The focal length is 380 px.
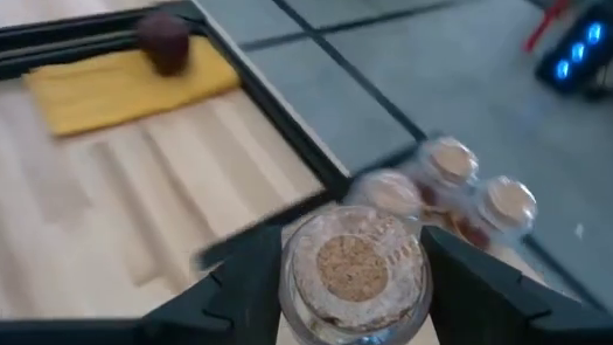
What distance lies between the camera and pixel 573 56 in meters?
2.16

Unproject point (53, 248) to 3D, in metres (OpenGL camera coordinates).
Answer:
(-0.234, -0.070, -0.354)

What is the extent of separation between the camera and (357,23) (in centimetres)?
224.5

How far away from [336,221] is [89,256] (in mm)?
343

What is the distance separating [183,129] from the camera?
1.548 feet

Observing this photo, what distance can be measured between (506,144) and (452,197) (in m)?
1.87

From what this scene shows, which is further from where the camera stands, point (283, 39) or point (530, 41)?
point (530, 41)

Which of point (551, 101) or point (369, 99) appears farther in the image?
point (551, 101)

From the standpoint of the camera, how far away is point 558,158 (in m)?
1.86

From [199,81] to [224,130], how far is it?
84 mm

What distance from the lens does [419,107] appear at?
1884mm

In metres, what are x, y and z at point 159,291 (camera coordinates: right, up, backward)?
(-0.134, -0.109, -0.348)

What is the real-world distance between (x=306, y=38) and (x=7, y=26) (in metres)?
1.66

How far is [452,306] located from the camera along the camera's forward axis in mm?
81

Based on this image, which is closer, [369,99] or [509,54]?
[369,99]

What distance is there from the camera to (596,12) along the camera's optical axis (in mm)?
2043

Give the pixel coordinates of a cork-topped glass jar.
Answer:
(353, 278)

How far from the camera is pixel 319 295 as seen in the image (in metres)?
0.08
